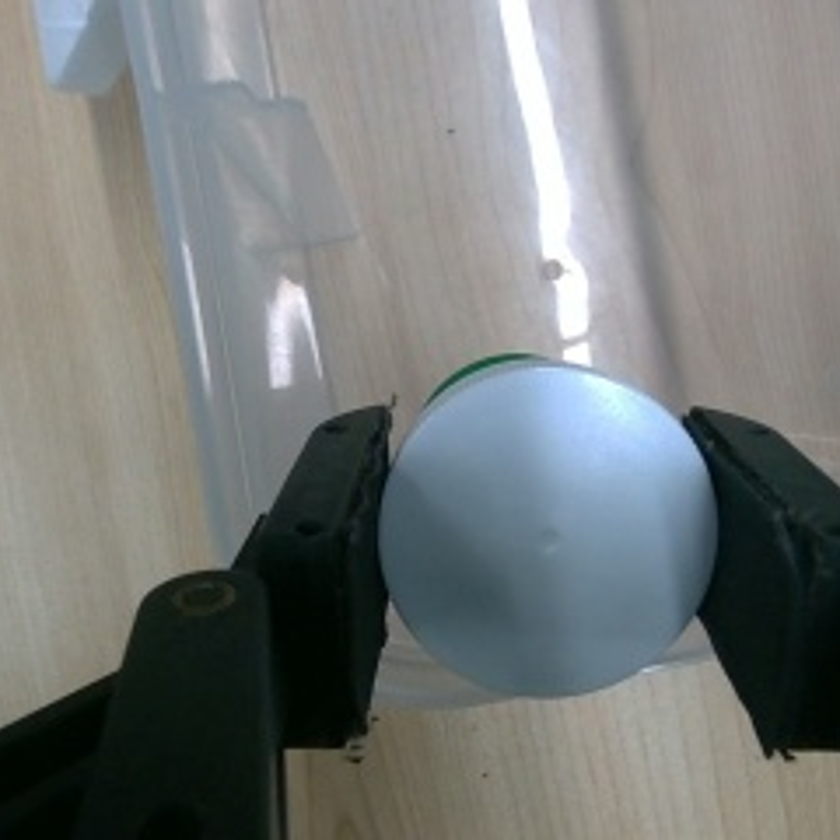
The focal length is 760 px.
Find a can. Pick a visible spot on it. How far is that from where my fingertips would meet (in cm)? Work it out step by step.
Where the fingertips would meet: at (531, 463), depth ≈ 11.2 cm
Can: at (544, 540), depth ≈ 8.7 cm
Ahead = object depth - fingertip depth = 8.7 - 11.2 = -2.5 cm
Right of the fingertips ≈ -0.1 cm
Down from the fingertips ≈ 0.7 cm
Distance = sqrt(ahead^2 + right^2 + down^2) = sqrt((-2.5)^2 + (-0.1)^2 + 0.7^2) = 2.6 cm
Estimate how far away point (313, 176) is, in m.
0.215
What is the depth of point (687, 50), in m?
0.219
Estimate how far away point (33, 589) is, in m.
0.215
